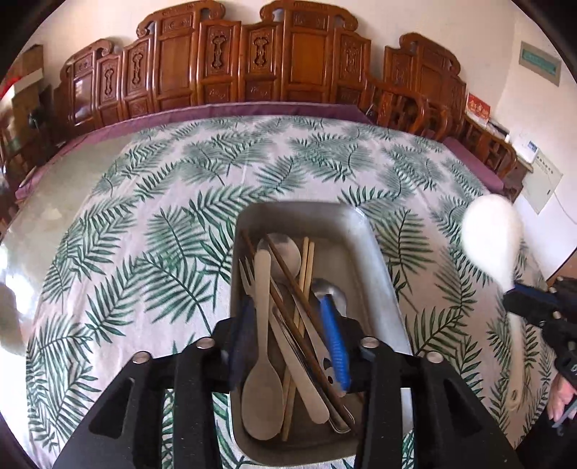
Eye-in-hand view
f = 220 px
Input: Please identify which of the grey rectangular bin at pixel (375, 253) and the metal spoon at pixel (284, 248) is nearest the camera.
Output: the grey rectangular bin
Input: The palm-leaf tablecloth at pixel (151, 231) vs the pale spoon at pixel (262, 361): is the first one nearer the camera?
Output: no
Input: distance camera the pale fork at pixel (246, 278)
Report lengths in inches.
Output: about 7.8 inches
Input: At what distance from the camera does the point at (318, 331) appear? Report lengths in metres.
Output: about 0.180 metres
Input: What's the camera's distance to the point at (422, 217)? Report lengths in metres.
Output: about 0.304 metres
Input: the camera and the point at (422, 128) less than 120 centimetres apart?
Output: yes
